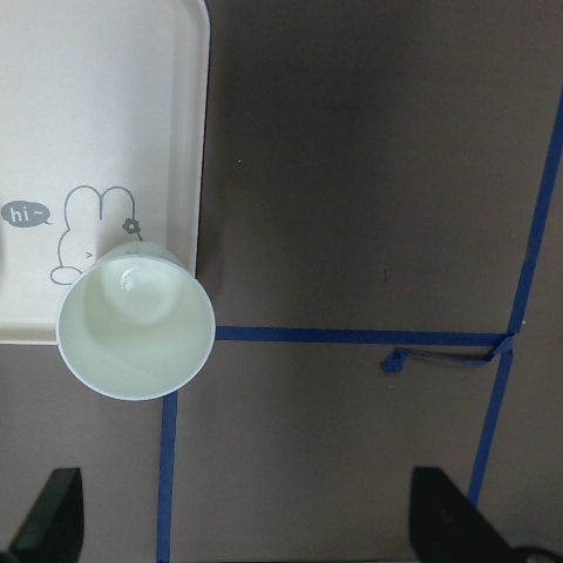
1. Is the cup seen at <137, 316> on the left or right of the gripper as seen in the photo?
left
2. if the hand moves 44 centimeters straight ahead, does it still fall short of the cup seen at <137, 316>
no
3. Give the up/down error between the gripper's forward axis and the cup seen at <137, 316>, measured in the wrist camera view. Measure in centimeters. Positive means up.
1.5
